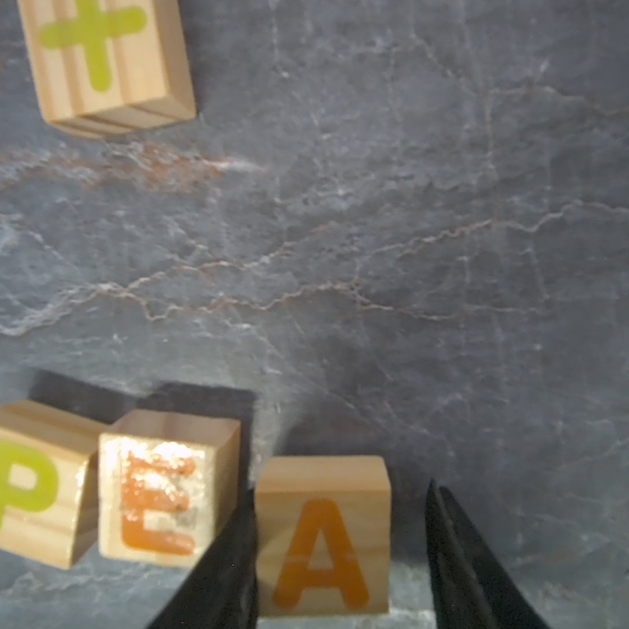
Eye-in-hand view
* **the block at column 320, row 498 depth:** 8.0 cm
* **the block at column 320, row 498 span across:** 2.8 cm
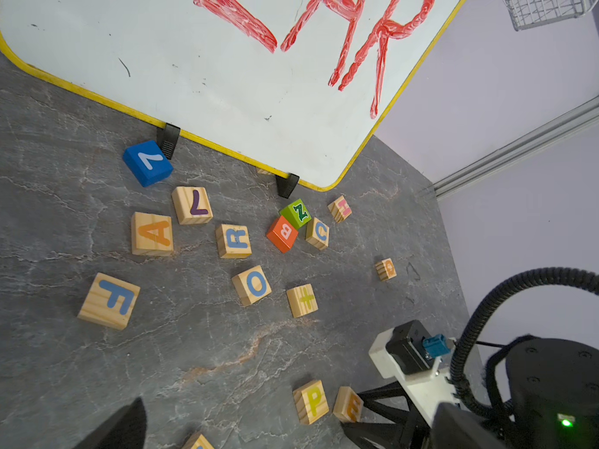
* **the blue cube at column 144, row 159 depth:** 26.0 cm
* **the blue cube at column 144, row 159 span across:** 3.1 cm
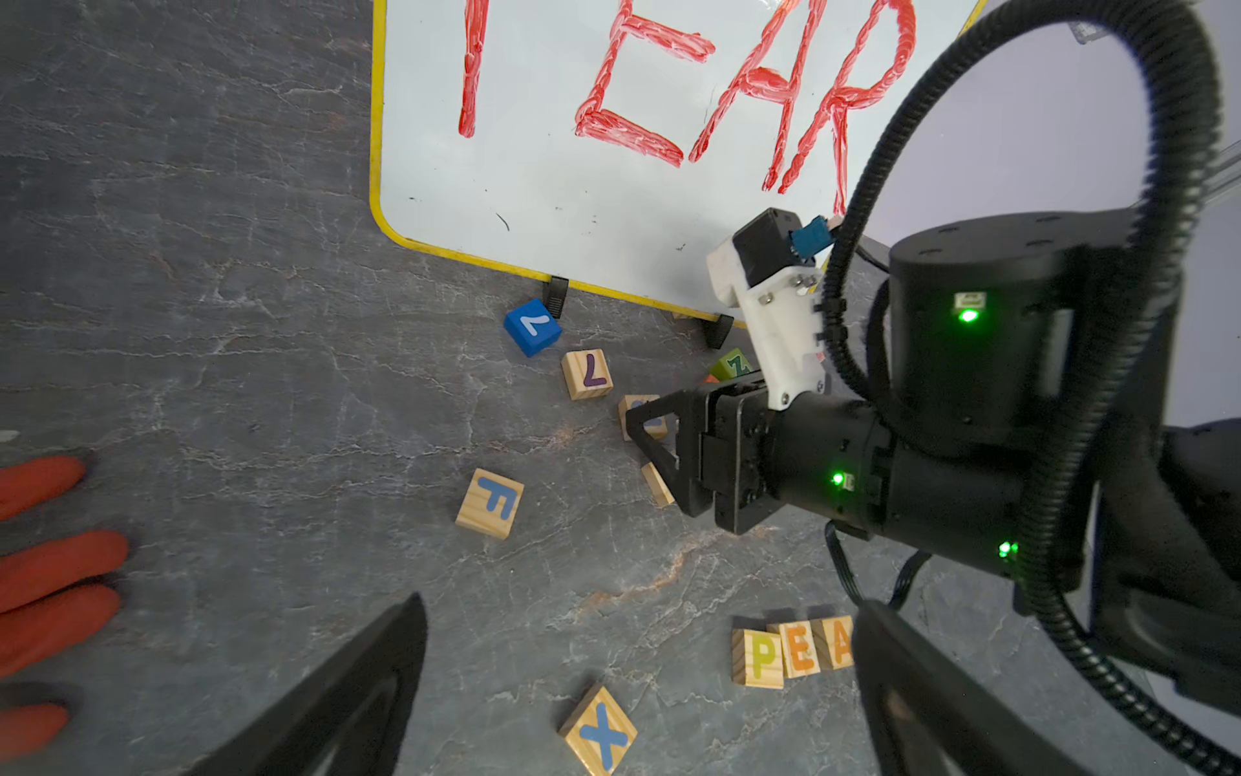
* **the blue cube at column 532, row 327 depth:** 31.5 cm
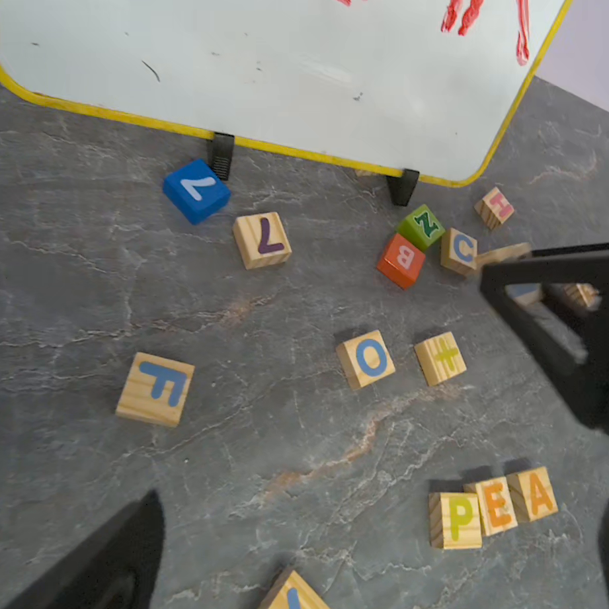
* **the blue cube at column 197, row 190 depth:** 29.0 cm
